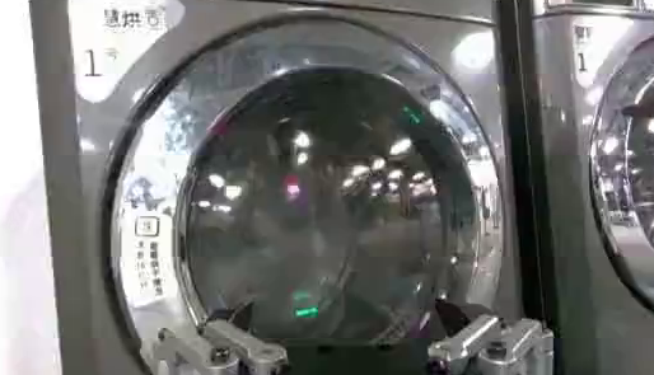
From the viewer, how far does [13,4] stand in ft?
3.997

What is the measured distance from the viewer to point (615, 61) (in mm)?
748

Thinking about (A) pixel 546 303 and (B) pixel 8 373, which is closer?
(A) pixel 546 303

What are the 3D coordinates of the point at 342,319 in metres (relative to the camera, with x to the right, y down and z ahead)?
(0.024, 0.199, 0.623)

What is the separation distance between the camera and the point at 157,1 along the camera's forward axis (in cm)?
51.4

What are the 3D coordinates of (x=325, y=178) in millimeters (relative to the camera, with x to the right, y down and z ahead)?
(-3, -13, 627)

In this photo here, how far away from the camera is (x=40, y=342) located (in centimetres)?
120.1

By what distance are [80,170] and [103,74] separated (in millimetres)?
116

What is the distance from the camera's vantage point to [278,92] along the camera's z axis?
0.579 metres

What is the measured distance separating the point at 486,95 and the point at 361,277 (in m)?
0.357

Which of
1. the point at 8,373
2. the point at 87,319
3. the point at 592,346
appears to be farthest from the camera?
the point at 8,373

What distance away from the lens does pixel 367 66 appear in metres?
0.610

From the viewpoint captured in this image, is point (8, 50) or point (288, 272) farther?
point (8, 50)

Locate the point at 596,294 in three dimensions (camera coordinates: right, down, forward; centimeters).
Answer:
(45.2, 18.0, 69.4)

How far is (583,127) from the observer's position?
2.345ft

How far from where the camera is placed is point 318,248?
0.618 meters

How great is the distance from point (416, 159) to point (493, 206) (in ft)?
0.476

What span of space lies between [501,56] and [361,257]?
0.413 m

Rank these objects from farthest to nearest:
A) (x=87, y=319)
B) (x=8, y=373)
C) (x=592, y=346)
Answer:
(x=8, y=373)
(x=592, y=346)
(x=87, y=319)

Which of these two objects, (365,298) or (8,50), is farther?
(8,50)

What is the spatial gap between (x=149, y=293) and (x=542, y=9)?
0.760 meters

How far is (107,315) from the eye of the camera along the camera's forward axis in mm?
489

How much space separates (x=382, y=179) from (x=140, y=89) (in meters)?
0.360
